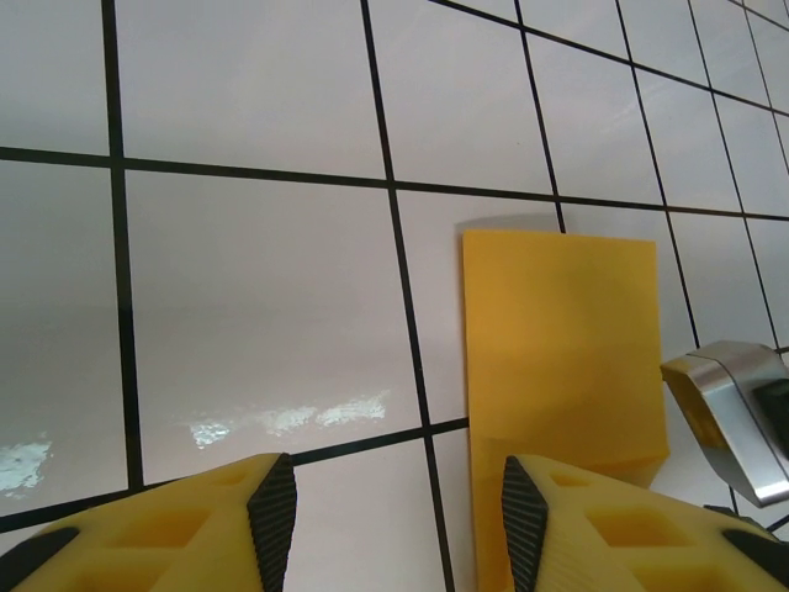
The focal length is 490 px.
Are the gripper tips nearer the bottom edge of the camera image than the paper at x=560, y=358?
yes

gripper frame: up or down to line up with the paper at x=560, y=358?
down

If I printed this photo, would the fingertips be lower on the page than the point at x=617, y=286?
yes

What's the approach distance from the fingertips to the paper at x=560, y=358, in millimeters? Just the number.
126

